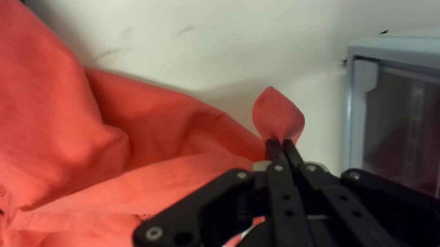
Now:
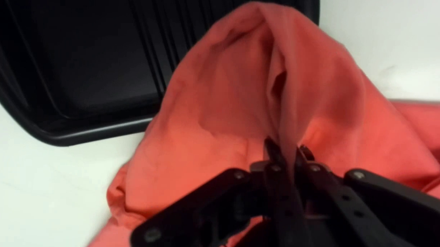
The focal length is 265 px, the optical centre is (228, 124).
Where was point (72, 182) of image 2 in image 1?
out of view
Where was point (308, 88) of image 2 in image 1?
out of view
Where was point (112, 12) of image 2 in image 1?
out of view
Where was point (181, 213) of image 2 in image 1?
on the gripper
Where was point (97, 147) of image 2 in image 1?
out of view
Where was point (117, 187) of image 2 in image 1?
out of view
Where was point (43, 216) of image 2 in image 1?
out of view
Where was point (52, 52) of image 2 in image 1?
out of view
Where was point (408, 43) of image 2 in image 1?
[135, 5]
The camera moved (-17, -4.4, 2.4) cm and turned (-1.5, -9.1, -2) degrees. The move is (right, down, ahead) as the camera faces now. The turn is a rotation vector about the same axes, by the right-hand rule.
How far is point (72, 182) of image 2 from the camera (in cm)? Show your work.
Same point in image 1: out of view, so can't triangulate
Estimated depth ≈ 27.3 cm
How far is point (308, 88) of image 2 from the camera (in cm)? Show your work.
Same point in image 1: out of view, so can't triangulate
Estimated depth ≈ 15.5 cm
